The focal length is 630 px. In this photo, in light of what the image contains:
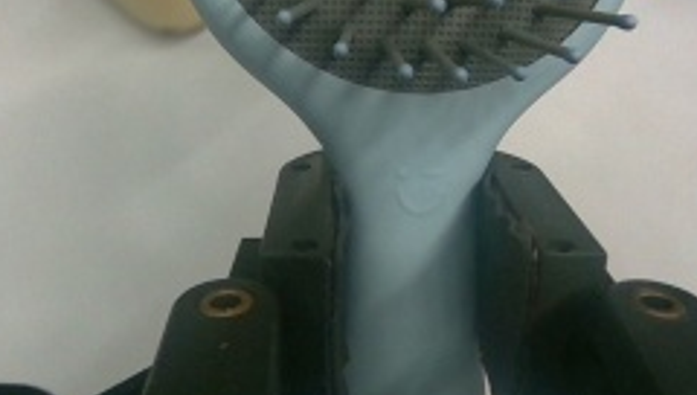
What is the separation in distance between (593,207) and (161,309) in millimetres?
172

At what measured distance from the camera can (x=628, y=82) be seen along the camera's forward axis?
284mm

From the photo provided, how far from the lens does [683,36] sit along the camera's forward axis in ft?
0.98

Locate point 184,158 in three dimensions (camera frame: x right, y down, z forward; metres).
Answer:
(-0.066, -0.016, 0.254)

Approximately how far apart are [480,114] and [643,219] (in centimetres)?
20.0

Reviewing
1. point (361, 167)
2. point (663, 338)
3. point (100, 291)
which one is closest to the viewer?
point (663, 338)

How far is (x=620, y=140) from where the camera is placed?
270mm

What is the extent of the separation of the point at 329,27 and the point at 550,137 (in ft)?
0.69

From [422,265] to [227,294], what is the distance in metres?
0.03

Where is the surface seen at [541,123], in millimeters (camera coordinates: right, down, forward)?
(83, -32, 271)

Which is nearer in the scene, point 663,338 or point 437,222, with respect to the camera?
point 663,338

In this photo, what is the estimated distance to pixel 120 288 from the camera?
0.23 meters

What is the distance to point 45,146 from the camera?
25.2 cm

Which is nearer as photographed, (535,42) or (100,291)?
(535,42)

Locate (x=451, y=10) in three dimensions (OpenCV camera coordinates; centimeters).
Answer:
(1.3, -2.4, 7.9)

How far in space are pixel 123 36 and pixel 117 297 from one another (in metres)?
0.12

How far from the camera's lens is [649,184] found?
0.26 metres

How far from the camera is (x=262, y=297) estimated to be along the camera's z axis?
0.07 m

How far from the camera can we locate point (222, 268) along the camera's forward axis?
0.23 metres

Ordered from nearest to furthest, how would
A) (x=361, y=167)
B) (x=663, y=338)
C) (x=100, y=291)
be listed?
(x=663, y=338) → (x=361, y=167) → (x=100, y=291)

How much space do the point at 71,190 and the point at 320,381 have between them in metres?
0.20

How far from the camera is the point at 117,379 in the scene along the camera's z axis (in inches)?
8.45
